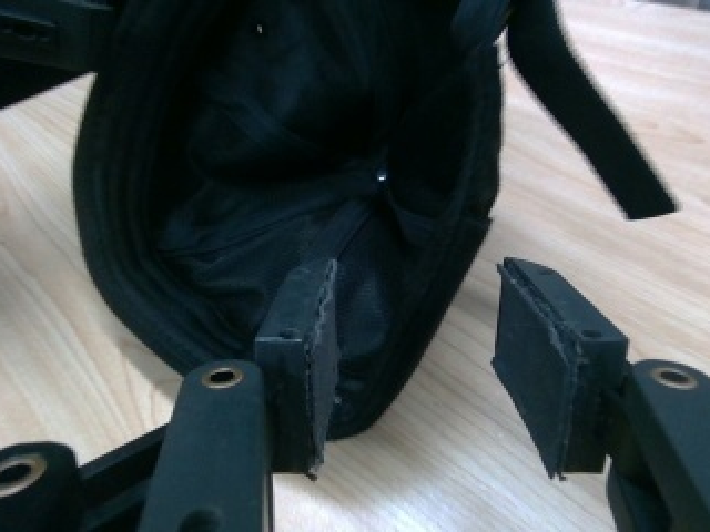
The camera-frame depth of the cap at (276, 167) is 238 mm.
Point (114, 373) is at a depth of 197 mm.
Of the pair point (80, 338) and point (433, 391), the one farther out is point (80, 338).
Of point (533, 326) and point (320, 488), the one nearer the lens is point (533, 326).
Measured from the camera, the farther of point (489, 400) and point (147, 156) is point (147, 156).
